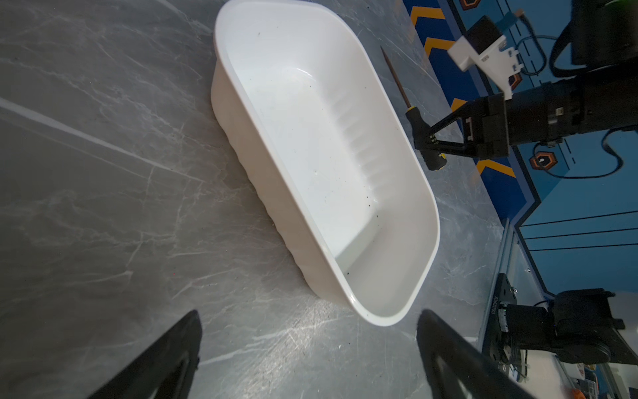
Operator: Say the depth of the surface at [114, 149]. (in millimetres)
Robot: 142 millimetres
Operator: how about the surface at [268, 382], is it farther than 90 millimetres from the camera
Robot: yes
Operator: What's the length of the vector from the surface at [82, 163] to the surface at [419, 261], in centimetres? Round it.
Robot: 27 centimetres
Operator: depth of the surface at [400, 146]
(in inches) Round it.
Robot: 10 inches
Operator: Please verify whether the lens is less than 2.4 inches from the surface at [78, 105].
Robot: no
